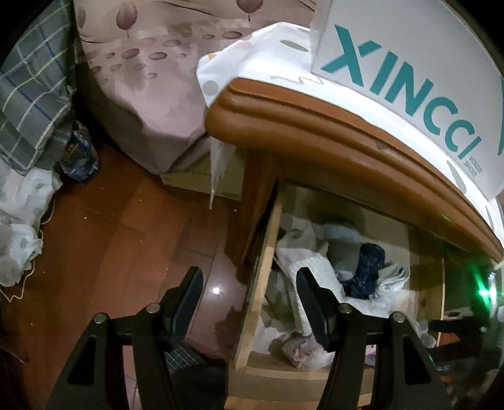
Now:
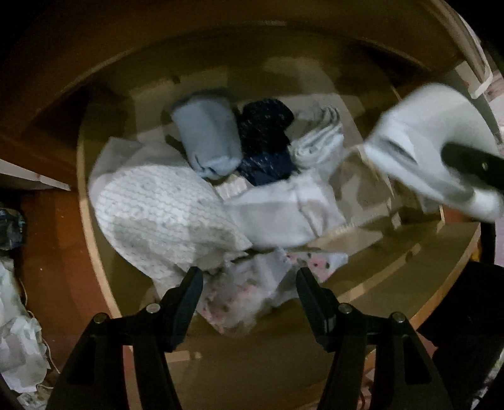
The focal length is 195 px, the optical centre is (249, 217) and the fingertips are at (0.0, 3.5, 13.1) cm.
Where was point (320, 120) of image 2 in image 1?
[399, 273]
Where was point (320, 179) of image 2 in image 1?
[384, 307]
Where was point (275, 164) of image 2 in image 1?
[366, 287]
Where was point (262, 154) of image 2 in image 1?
[364, 279]
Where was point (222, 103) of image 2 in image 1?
[357, 236]
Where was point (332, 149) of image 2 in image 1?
[394, 290]
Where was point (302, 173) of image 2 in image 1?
[377, 299]
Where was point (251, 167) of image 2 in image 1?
[353, 282]
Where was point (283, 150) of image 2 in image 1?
[373, 281]
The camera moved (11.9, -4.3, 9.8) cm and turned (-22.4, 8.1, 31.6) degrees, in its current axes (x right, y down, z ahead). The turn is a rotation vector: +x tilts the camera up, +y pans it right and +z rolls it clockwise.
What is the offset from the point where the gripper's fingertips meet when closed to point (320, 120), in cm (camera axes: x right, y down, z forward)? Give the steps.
Same point in image 1: (399, 273)
Lens distortion: too large to triangulate
Depth by eye: about 14.7 cm
Right of the camera: about 6.2 cm
Down from the camera: about -8.5 cm
Offset = (right, down, depth) - fingertips = (6.2, -8.5, 14.7) - (0.0, 3.5, 13.1) = (6.2, -12.0, 1.6) cm
Between the fingers? no
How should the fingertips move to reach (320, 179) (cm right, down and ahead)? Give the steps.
Same point in image 1: (384, 307)
Lens distortion: too large to triangulate
Depth by eye: about 15.6 cm
Right of the camera: about 6.1 cm
Down from the camera: about -3.3 cm
Offset = (right, down, depth) - fingertips = (6.1, -3.3, 15.6) - (0.0, 3.5, 13.1) = (6.1, -6.8, 2.5) cm
Between the fingers? no
